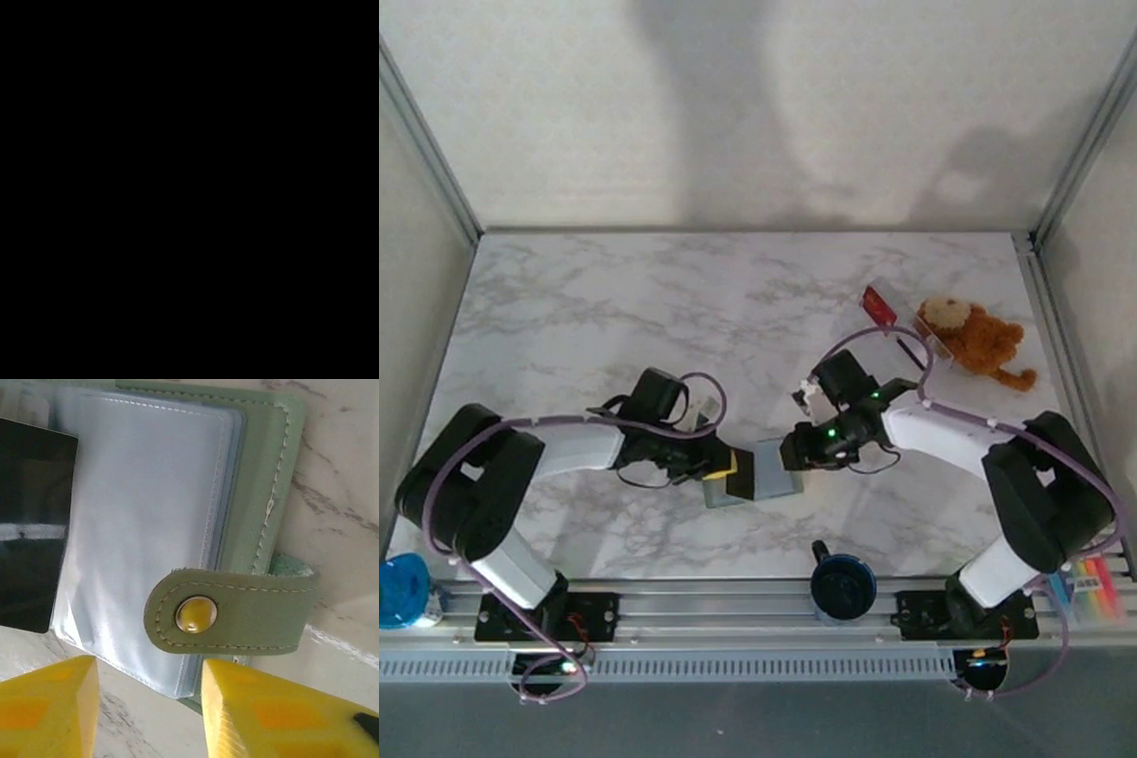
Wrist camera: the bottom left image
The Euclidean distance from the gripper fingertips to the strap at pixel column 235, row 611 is 3 centimeters.
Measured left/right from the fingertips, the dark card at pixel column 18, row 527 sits 5 centimeters left.
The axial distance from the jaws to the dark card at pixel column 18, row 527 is 6 centimeters.
